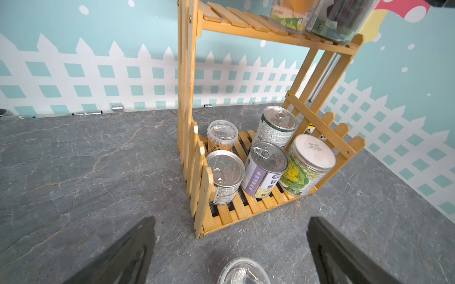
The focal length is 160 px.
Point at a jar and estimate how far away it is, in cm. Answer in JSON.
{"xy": [310, 155], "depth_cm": 29.9}
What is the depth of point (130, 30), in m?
0.368
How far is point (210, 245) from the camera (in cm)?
26.6
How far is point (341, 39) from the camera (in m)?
0.240
